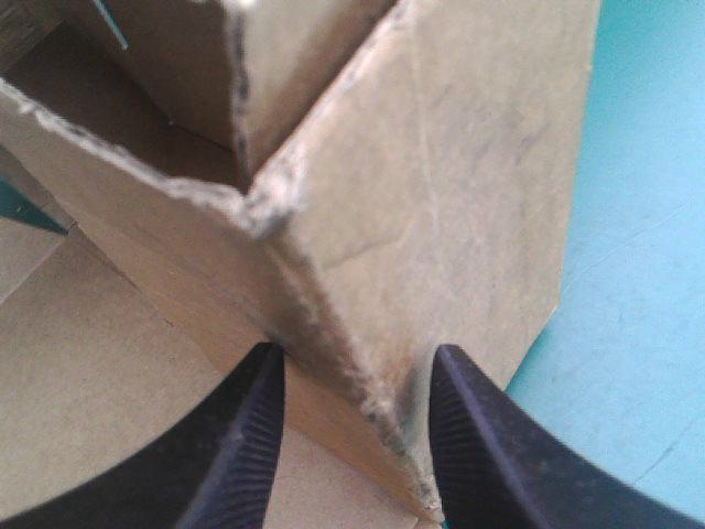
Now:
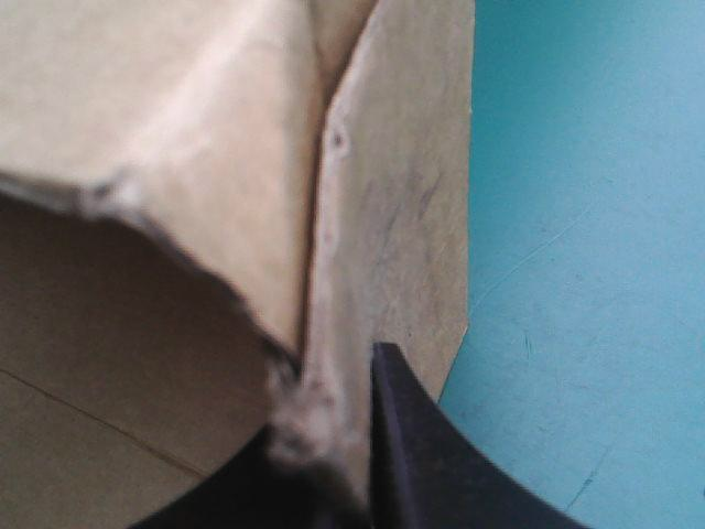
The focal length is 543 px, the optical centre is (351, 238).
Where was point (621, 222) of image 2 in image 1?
out of view
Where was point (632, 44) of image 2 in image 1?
out of view
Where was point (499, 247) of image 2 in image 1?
[600, 228]
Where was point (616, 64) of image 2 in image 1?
out of view
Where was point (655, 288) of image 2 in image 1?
out of view
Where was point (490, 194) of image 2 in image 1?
[595, 177]
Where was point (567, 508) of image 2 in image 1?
[647, 470]
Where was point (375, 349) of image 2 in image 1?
on the gripper
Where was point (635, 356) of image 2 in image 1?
out of view
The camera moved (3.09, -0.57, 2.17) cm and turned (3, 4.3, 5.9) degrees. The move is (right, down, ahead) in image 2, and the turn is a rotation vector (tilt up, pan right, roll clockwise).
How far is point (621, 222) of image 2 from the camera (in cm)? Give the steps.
In image 1: out of view, so can't triangulate
Depth ≈ 24.1 cm
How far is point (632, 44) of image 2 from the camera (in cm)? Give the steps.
In image 1: out of view, so can't triangulate
Depth ≈ 29.1 cm
